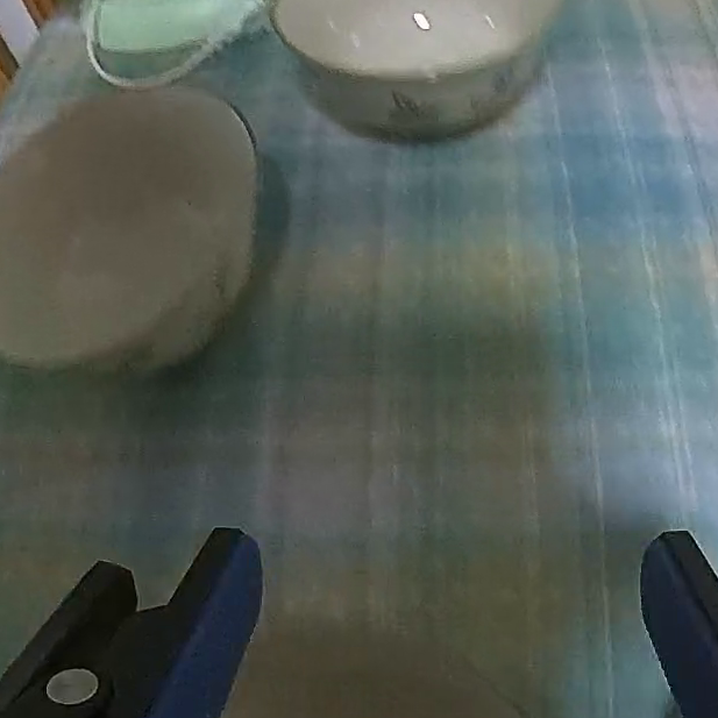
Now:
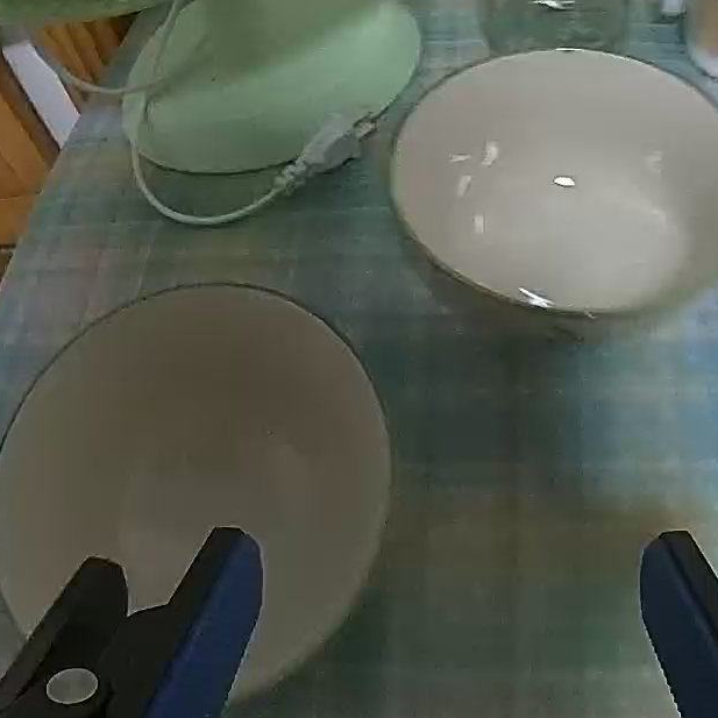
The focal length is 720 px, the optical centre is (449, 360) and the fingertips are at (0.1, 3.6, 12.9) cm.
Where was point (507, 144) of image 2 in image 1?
out of view
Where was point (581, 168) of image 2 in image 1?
[433, 5]
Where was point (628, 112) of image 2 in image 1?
out of view
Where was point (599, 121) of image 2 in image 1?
out of view
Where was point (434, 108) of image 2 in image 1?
out of view
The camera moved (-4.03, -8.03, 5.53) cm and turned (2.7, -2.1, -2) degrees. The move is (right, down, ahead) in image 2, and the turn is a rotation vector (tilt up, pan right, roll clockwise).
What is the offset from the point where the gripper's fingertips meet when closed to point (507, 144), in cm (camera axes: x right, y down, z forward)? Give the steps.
In image 1: out of view, so can't triangulate
Estimated depth: about 26.5 cm
Right of the camera: about 2.2 cm
Down from the camera: about -8.2 cm
Offset = (right, down, depth) - fingertips = (2.2, -8.2, 26.5) - (0.1, 3.6, 12.9) = (2.1, -11.8, 13.6) cm
Is that point where the fingertips would close? no
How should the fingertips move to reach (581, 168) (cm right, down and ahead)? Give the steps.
In image 1: (433, 5)
Lens distortion: too large to triangulate
Estimated depth: about 27.0 cm
Right of the camera: about 5.1 cm
Down from the camera: about -7.5 cm
Offset = (right, down, depth) - fingertips = (5.1, -7.5, 27.0) - (0.1, 3.6, 12.9) = (5.0, -11.1, 14.1) cm
Is that point where the fingertips would close? no
